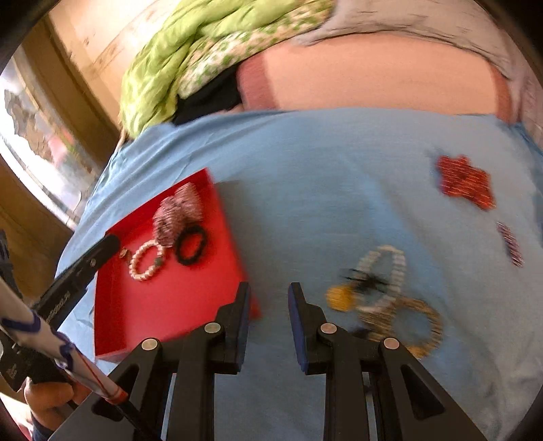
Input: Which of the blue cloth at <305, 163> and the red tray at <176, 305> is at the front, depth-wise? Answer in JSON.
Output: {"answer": "red tray"}
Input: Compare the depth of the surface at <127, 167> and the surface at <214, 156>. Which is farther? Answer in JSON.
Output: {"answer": "surface at <127, 167>"}
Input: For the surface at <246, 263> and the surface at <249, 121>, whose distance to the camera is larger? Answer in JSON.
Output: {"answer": "surface at <249, 121>"}
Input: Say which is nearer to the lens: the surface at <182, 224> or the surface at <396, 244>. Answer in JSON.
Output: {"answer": "surface at <396, 244>"}
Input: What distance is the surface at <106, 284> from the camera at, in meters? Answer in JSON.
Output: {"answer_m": 0.258}
